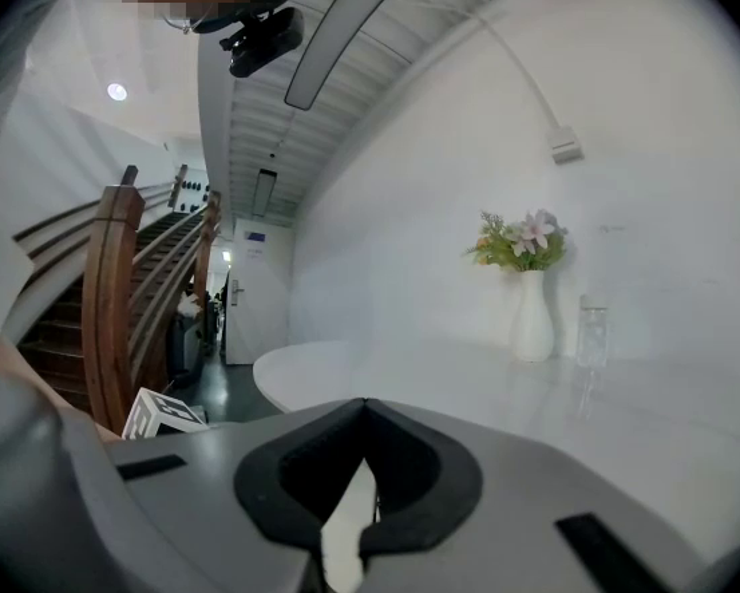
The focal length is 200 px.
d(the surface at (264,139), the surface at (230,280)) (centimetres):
177
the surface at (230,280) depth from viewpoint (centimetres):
239
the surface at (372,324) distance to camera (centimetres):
111
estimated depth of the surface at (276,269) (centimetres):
275
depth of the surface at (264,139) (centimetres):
174
